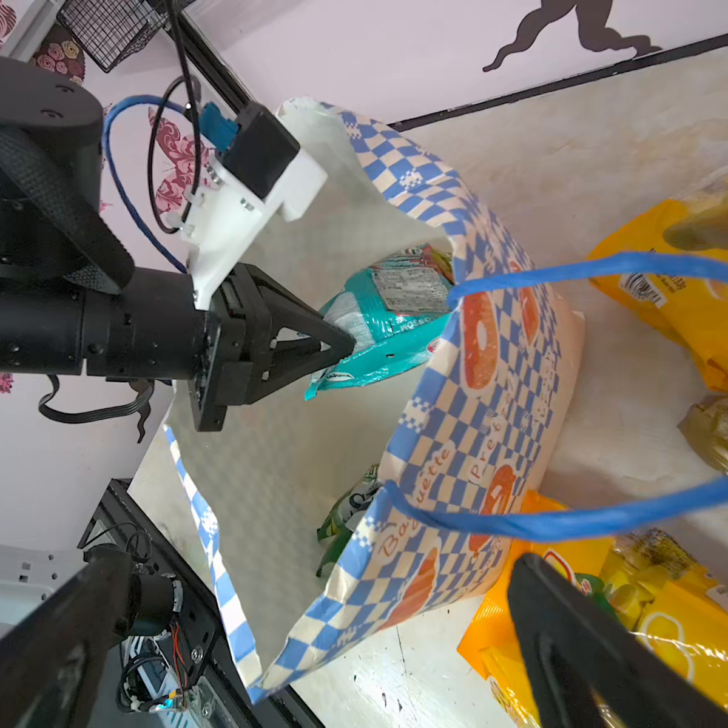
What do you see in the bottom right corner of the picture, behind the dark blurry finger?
There is a shiny yellow-orange snack packet lying there.
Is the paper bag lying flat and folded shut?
No, the bag is standing open.
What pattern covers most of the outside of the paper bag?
It has a blue and white checkered pattern with pictures of baked goods.
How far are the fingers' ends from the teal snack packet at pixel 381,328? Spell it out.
seven inches
